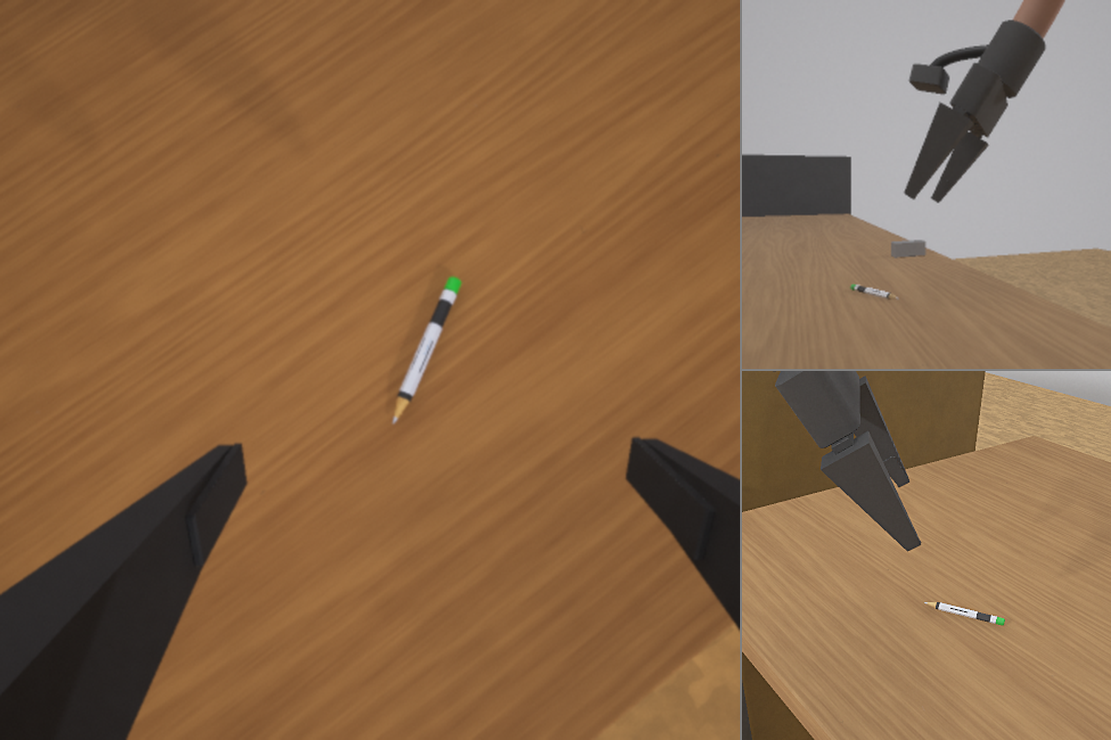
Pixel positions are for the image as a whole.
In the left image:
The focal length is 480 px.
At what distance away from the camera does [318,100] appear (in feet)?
0.999

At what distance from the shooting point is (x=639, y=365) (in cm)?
24.1

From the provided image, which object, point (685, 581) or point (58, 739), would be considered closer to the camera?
point (58, 739)

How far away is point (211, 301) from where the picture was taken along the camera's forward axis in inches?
11.10

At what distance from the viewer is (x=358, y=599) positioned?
0.234m

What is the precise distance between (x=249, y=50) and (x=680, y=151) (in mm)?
277

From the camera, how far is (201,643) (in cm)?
24.0

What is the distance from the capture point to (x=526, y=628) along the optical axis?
8.70 inches

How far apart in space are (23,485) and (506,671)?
0.882 ft

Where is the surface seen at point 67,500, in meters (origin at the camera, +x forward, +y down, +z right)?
(0.266, 0.070, -0.163)

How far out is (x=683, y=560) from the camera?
0.715ft

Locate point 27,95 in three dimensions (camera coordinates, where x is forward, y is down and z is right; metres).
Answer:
(0.336, -0.187, -0.232)

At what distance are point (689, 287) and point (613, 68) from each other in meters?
0.145

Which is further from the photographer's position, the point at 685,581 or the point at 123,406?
the point at 123,406

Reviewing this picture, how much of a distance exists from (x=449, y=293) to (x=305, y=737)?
226 millimetres

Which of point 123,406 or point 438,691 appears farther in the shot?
point 123,406

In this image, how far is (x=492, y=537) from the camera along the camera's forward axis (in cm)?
23.2
